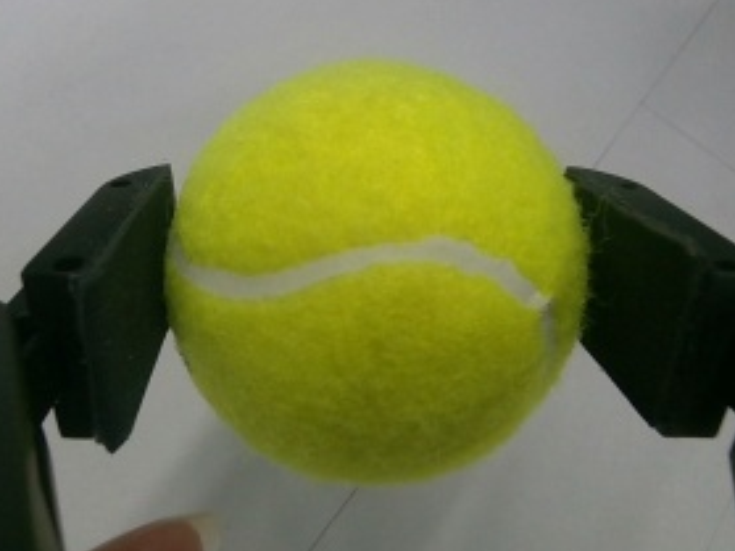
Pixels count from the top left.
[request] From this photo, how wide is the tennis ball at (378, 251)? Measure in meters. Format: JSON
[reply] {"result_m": 0.068}
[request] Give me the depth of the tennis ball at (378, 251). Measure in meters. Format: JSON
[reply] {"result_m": 0.079}
